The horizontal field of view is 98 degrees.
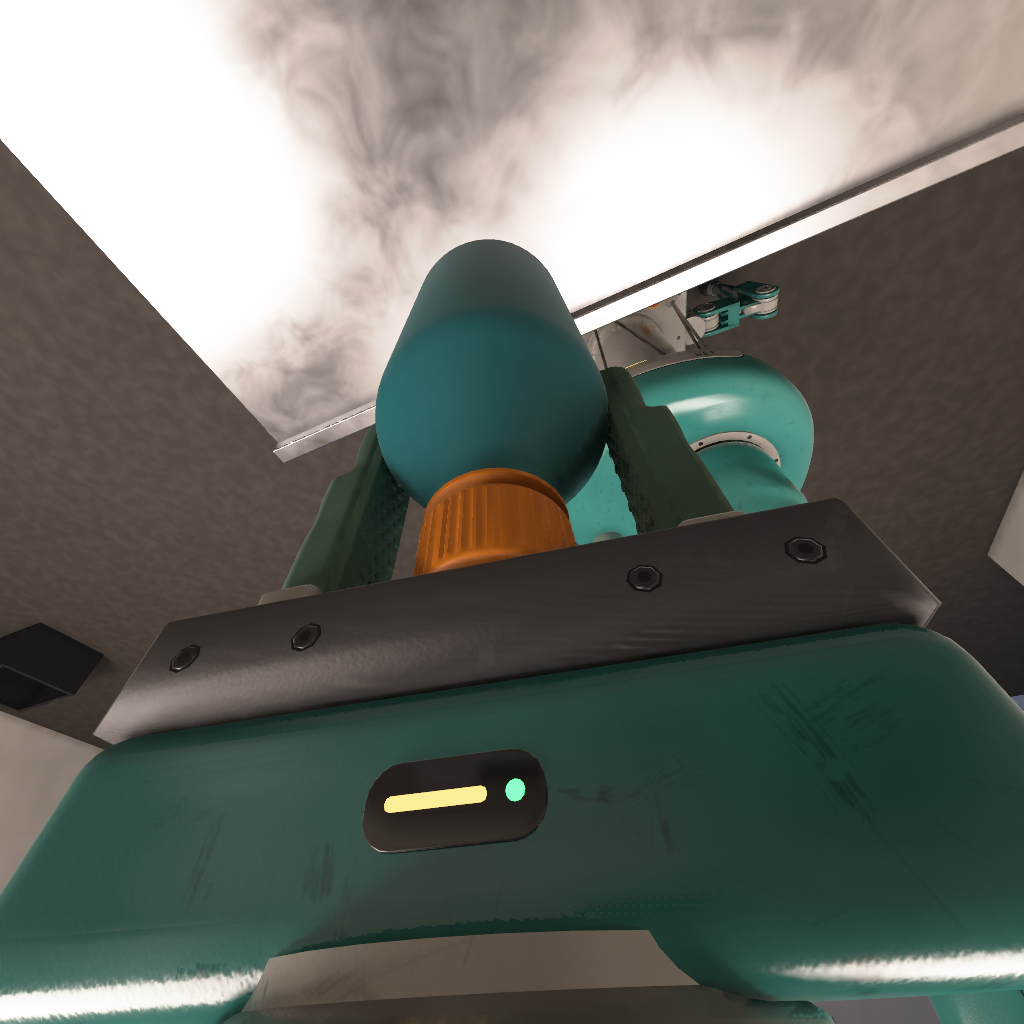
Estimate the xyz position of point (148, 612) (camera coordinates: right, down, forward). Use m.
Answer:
(-1.721, 0.476, 2.084)

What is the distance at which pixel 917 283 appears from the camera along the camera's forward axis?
1244mm

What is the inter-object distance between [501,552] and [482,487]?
0.017 metres

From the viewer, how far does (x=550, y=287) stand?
0.152m

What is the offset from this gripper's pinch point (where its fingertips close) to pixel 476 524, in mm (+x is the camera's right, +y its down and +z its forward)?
(-2, 33, -76)

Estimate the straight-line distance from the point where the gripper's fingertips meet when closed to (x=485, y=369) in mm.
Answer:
49

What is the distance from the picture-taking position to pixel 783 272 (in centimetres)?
121.4

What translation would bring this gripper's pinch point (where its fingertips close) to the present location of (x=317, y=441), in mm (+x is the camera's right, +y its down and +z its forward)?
(-220, -51, 359)

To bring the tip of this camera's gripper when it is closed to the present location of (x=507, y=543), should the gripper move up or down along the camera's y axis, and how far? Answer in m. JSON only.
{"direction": "down", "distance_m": 0.036}

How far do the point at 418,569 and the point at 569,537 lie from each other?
2.8cm

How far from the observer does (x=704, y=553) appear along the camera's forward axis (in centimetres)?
6.1

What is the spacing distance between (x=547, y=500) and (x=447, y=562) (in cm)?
2.5

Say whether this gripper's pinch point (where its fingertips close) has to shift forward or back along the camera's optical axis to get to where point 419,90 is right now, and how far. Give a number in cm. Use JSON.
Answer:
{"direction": "forward", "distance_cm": 18.4}

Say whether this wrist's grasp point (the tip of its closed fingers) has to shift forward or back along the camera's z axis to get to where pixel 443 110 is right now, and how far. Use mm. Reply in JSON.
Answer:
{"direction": "forward", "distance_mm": 192}

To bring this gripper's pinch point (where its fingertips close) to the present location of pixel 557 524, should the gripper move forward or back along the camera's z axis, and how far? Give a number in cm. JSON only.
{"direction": "back", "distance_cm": 6.8}

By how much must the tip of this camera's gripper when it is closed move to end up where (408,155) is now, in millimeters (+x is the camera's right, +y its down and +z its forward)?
(-80, -259, 209)

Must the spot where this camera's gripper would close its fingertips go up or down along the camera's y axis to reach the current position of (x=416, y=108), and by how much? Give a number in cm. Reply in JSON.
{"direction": "up", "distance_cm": 28.1}

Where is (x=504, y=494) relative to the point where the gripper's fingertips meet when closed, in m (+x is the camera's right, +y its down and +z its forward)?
(0.003, 0.028, -0.070)

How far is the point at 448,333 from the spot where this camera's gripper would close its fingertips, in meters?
0.048

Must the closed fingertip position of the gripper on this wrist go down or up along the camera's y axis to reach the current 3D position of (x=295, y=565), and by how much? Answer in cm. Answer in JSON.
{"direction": "down", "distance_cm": 4.3}
